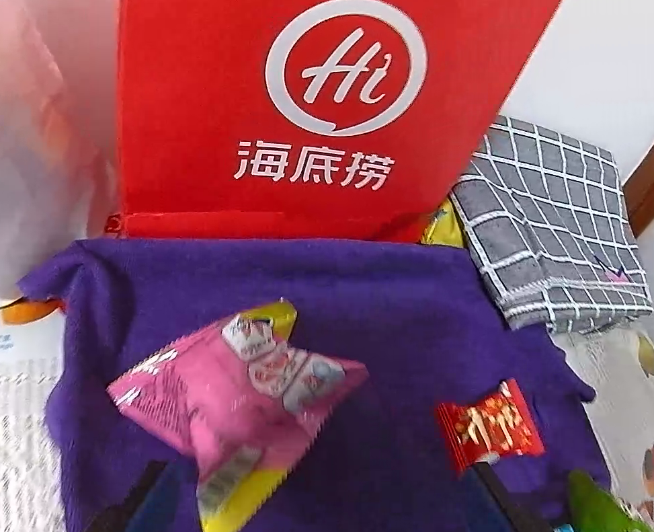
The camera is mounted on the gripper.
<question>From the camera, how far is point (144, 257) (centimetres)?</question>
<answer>23.2 centimetres</answer>
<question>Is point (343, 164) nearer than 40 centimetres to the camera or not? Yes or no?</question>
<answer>yes</answer>
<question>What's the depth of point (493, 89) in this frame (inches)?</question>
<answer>8.9 inches</answer>
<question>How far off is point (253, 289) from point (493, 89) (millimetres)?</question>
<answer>202 millimetres</answer>
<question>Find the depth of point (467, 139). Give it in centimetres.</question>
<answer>25.7 centimetres</answer>
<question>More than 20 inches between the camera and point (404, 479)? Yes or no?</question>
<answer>no</answer>
